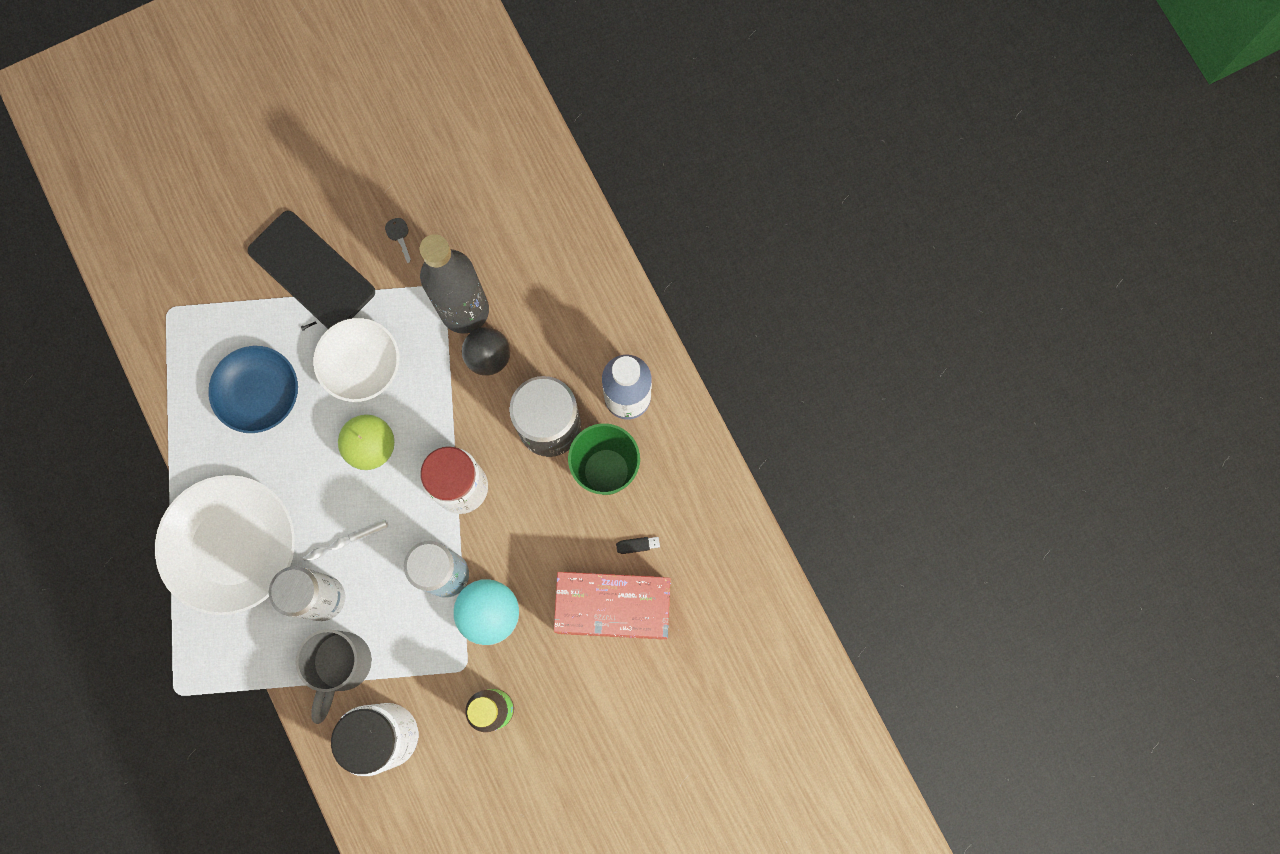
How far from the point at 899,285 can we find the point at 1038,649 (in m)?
0.657

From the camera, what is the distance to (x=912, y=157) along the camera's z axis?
91.71 inches

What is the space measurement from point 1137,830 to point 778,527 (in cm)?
102.0

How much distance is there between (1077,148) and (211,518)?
1620 millimetres

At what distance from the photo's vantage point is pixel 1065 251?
2297 millimetres

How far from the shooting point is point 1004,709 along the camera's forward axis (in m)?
2.154

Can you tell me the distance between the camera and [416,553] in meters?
1.390

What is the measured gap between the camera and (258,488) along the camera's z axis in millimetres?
1515

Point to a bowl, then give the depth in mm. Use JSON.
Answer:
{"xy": [356, 360], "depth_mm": 1562}

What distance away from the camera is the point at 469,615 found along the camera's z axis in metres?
1.441

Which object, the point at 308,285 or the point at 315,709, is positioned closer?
the point at 315,709

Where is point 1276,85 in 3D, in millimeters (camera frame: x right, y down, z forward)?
(1138, -610, 2353)

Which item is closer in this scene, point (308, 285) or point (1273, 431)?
point (308, 285)

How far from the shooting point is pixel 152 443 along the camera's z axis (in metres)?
2.238

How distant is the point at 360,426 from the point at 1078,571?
1.285 metres

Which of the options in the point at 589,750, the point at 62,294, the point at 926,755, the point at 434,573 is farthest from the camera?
the point at 62,294

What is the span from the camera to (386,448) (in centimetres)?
150.1

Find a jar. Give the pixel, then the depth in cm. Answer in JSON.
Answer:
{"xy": [374, 738], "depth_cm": 135.5}

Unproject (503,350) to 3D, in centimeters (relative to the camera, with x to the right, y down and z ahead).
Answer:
(-15.8, -8.8, 152.2)
